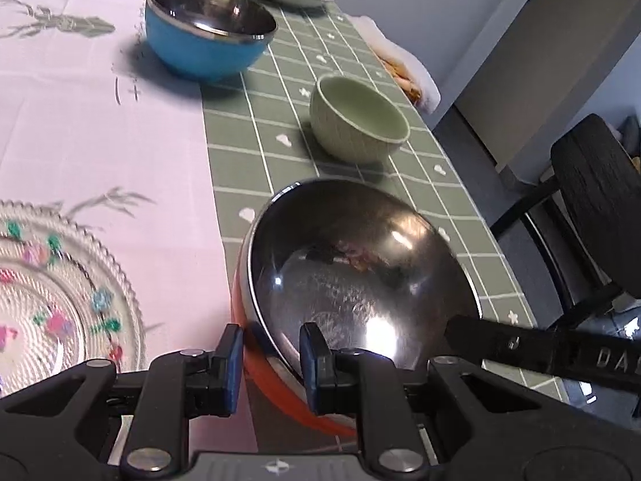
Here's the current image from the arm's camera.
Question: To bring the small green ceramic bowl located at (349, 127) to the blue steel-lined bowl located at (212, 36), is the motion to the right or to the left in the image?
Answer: left

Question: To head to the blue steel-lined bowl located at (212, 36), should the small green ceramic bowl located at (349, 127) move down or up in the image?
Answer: up

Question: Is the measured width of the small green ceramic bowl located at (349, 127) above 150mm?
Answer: no

